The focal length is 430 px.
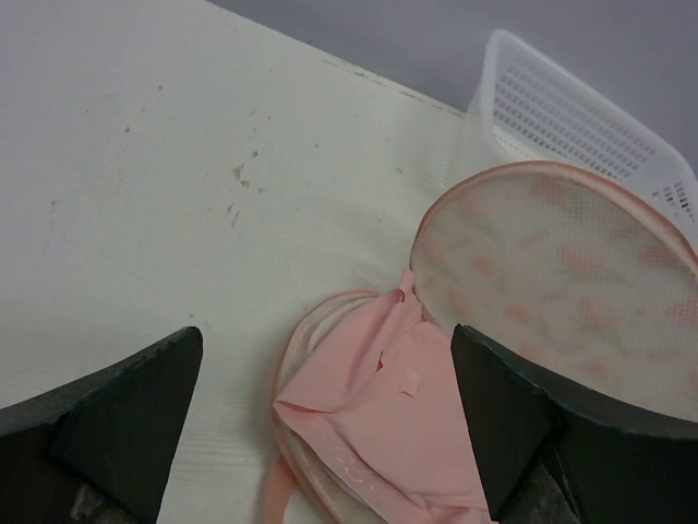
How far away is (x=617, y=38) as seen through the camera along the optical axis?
1.772ft

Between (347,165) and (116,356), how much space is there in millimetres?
278

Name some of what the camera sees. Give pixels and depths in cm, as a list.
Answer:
- bra [327, 338]: 28.4 cm

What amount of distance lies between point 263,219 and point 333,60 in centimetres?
27.2

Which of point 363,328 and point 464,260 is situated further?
point 464,260

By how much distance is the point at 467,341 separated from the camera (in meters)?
0.14

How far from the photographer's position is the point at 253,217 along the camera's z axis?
36.0 cm

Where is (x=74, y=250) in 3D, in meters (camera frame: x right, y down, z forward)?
(-0.190, -0.010, 0.284)

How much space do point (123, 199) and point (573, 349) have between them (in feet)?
1.13

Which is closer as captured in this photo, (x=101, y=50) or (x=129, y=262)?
(x=129, y=262)

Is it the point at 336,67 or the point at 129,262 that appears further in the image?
the point at 336,67

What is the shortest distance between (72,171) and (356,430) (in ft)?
0.90

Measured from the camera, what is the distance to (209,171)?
14.32 inches

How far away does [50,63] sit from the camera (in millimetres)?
347

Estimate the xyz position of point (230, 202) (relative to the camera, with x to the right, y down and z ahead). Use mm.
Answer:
(-106, -53, 358)

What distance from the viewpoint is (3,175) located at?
0.29 meters

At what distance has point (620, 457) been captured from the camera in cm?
6.1

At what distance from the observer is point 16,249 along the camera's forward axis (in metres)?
0.27
